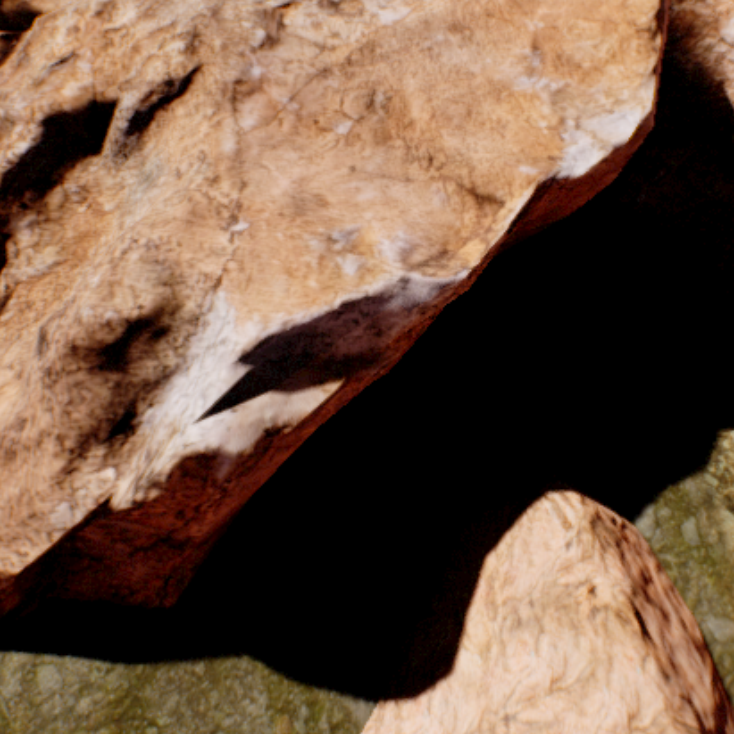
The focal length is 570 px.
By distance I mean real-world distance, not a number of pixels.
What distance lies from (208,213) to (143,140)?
19.1ft

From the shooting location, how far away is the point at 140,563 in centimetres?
1506

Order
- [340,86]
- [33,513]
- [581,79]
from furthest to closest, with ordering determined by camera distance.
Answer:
1. [340,86]
2. [581,79]
3. [33,513]

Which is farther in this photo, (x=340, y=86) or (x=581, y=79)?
(x=340, y=86)

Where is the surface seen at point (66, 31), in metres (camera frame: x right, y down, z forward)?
(-10.20, -11.61, 19.52)

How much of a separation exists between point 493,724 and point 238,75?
19.3 m

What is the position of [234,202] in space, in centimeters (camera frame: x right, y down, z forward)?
(-336, -435, 1484)

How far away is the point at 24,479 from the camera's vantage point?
14.0m

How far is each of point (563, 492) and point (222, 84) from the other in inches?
647

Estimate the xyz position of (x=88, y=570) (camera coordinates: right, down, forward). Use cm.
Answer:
(-644, 462, 1516)

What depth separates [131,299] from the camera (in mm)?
14023

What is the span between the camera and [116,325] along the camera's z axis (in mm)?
13900

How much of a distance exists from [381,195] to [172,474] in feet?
29.8

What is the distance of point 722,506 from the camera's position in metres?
18.1

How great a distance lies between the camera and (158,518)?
13282mm

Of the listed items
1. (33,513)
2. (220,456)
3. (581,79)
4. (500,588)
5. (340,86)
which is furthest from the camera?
(340,86)

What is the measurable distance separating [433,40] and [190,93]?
8599 millimetres

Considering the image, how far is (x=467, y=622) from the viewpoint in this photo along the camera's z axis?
15.2 metres

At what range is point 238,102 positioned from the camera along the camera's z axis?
58.2 feet

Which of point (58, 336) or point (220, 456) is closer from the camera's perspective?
point (220, 456)

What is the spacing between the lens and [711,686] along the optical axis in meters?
14.8

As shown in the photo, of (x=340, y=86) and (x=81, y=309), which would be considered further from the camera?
(x=340, y=86)

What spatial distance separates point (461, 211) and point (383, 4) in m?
11.2
